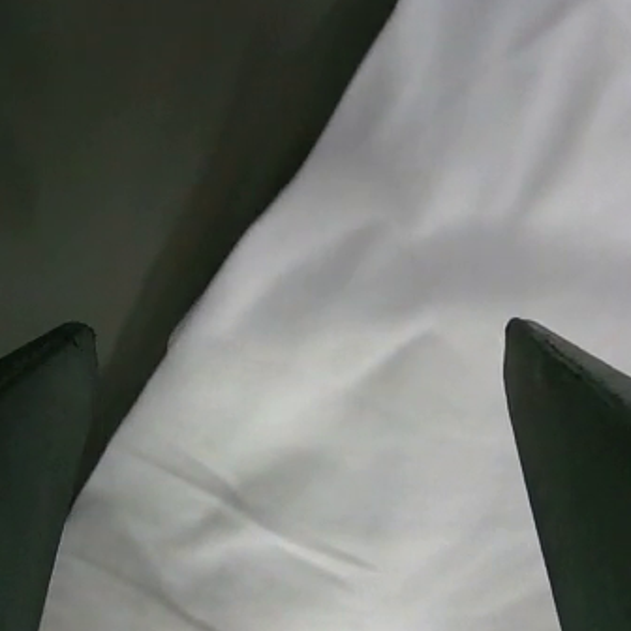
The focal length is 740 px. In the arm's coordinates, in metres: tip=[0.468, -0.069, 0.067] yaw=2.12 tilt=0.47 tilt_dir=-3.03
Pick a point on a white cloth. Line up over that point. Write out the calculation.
White cloth: at (579, 139)
Spot straight below the gripper: (272, 277)
Offset right in the picture ≈ 0.080 m
Offset up in the picture ≈ 0.026 m
Picture right, in the arm's axes = (cos(yaw), sin(yaw)) = (cos(2.12), sin(2.12)) = (-0.522, 0.853)
Picture up, in the arm's axes = (-sin(yaw), cos(yaw)) = (-0.853, -0.522)
Move = offset right · picture right + offset up · picture up = 0.080 · (-0.522, 0.853) + 0.026 · (-0.853, -0.522) = (-0.064, 0.055) m
Target = tip + move = (0.468, -0.069) + (-0.064, 0.055) = (0.404, -0.014) m
Length of the move = √((-0.064)² + 0.055²) = 0.084 m
Already lined up (within 0.02 m)? 0.084 ≥ 0.02, so no
